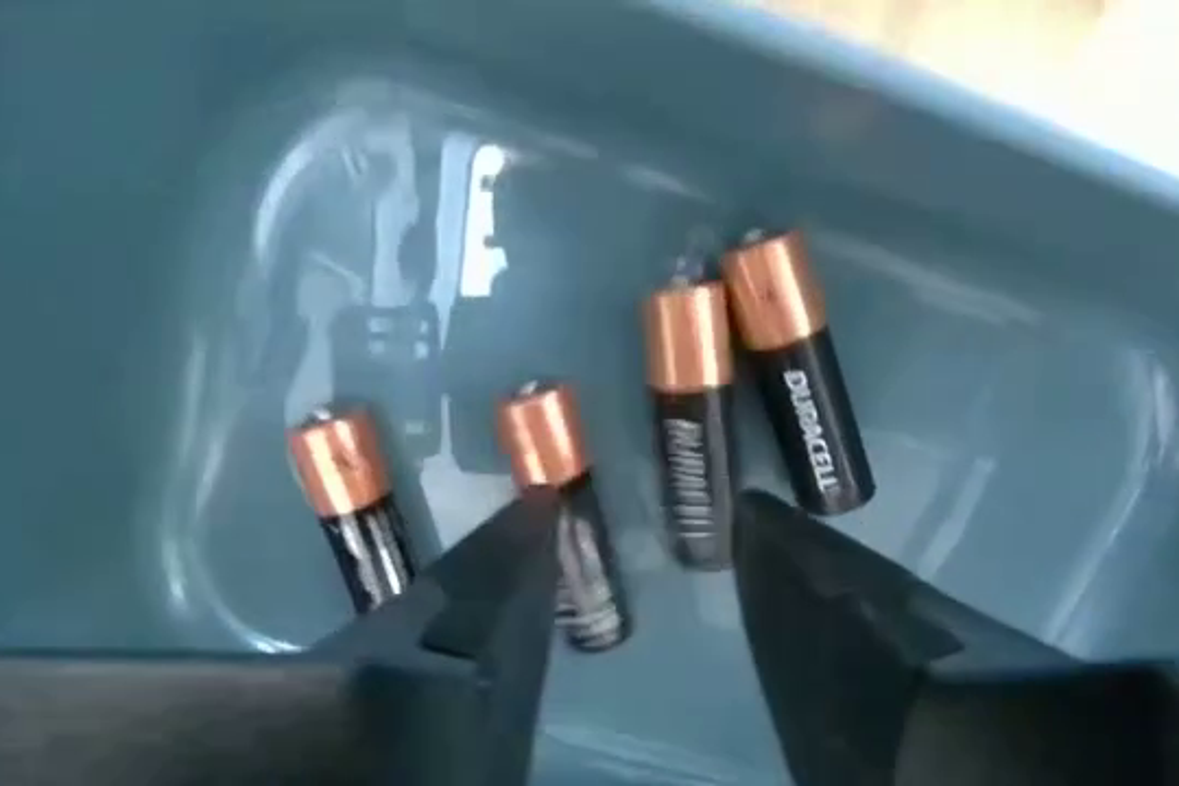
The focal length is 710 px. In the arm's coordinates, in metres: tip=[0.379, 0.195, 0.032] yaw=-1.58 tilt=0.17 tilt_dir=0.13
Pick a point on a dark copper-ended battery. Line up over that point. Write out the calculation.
Dark copper-ended battery: pixel (684, 308)
Going straight down, the gripper lands at: (646, 490)
Error right in the picture ≈ 0.005 m
Error up in the picture ≈ 0.033 m
Picture right, in the arm's axes = (cos(yaw), sin(yaw)) = (cos(-1.58), sin(-1.58)) = (-0.009, -1.000)
Picture up, in the arm's axes = (-sin(yaw), cos(yaw)) = (1.000, -0.009)
Move = error right * picture right + error up * picture up = 0.005 * (-0.009, -1.000) + 0.033 * (1.000, -0.009) = (0.033, -0.005) m
Goal = tip + move = (0.379, 0.195) + (0.033, -0.005) = (0.412, 0.190) m
Distance to move = sqrt(0.033^2 + (-0.005)^2) = 0.033 m
Lined up to begin with (within 0.02 m)? 0.033 >= 0.02, so no
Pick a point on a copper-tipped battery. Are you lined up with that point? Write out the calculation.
Copper-tipped battery: pixel (778, 293)
Going straight down, the gripper lands at: (646, 490)
Error right in the picture ≈ 0.019 m
Error up in the picture ≈ 0.035 m
Picture right, in the arm's axes = (cos(yaw), sin(yaw)) = (cos(-1.58), sin(-1.58)) = (-0.009, -1.000)
Picture up, in the arm's axes = (-sin(yaw), cos(yaw)) = (1.000, -0.009)
Move = error right * picture right + error up * picture up = 0.019 * (-0.009, -1.000) + 0.035 * (1.000, -0.009) = (0.035, -0.019) m
Goal = tip + move = (0.379, 0.195) + (0.035, -0.019) = (0.414, 0.176) m
Distance to move = sqrt(0.035^2 + (-0.019)^2) = 0.040 m
Lined up (within 0.02 m)? 0.040 >= 0.02, so no
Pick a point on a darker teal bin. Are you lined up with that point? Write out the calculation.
Darker teal bin: pixel (199, 177)
Going straight down, the gripper lands at: (646, 490)
Error right in the picture ≈ -0.066 m
Error up in the picture ≈ 0.052 m
Picture right, in the arm's axes = (cos(yaw), sin(yaw)) = (cos(-1.58), sin(-1.58)) = (-0.009, -1.000)
Picture up, in the arm's axes = (-sin(yaw), cos(yaw)) = (1.000, -0.009)
Move = error right * picture right + error up * picture up = -0.066 * (-0.009, -1.000) + 0.052 * (1.000, -0.009) = (0.053, 0.066) m
Goal = tip + move = (0.379, 0.195) + (0.053, 0.066) = (0.432, 0.261) m
Distance to move = sqrt(0.053^2 + 0.066^2) = 0.085 m
Lined up (within 0.02 m)? 0.085 >= 0.02, so no
